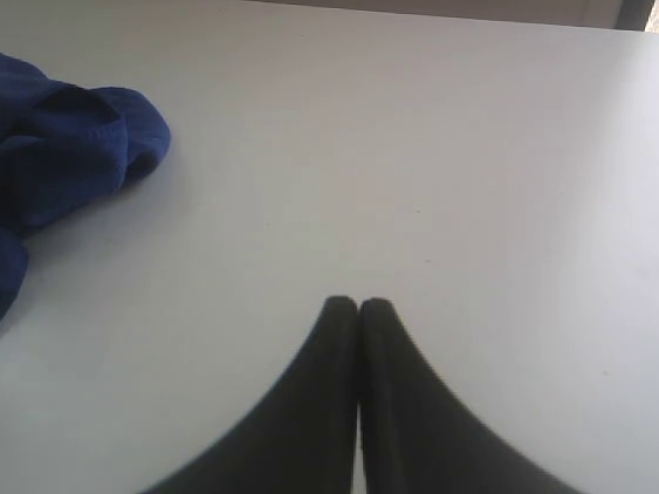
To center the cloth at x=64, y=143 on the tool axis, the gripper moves 167 mm left and 22 mm down.
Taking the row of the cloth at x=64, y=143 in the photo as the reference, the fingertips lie below it.
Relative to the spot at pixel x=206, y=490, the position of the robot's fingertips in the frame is higher.
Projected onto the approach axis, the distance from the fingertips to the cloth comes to 229 mm.
